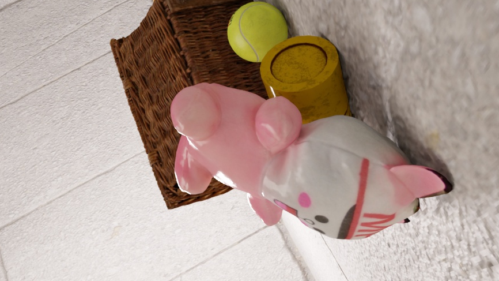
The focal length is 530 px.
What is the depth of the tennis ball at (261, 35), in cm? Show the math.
Endpoints: (233, 51), (279, 10)
Real span ≈ 6.7 cm
Span in the image = √((279 − 233)² + (51 − 10)²) = 62 px
Depth = focal length × real span ÷ span in the image = 530 × 6.7 ÷ 62 = 57.3 cm
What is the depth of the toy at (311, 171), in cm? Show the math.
Endpoints: (170, 107), (450, 190)
Real span ≈ 23.9 cm
Span in the image = √((450 − 170)² + (190 − 107)²) = 292 px
Depth = focal length × real span ÷ span in the image = 530 × 23.9 ÷ 292 = 43.4 cm
